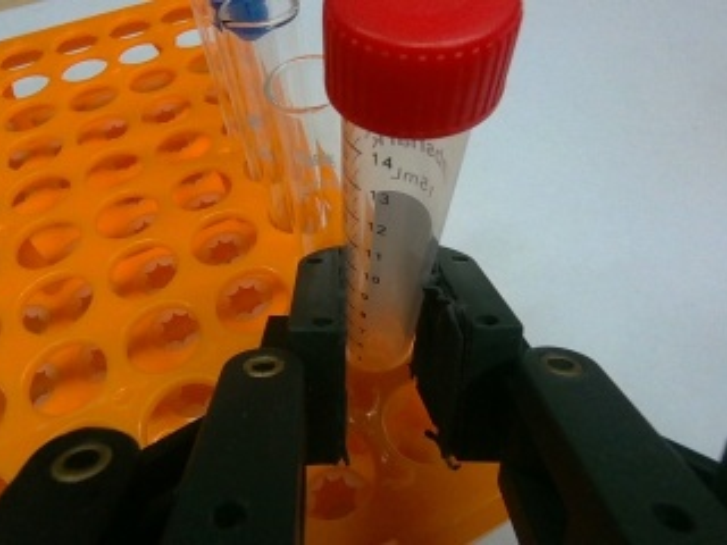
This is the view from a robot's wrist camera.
Seen from the camera, the red-cap tube at pixel (407, 194) lies at a depth of 3in.
In this image, the depth of the orange rack at pixel (69, 262) is roughly 5in.
Comparing point (698, 175) with point (121, 455), the object at greater depth is point (698, 175).
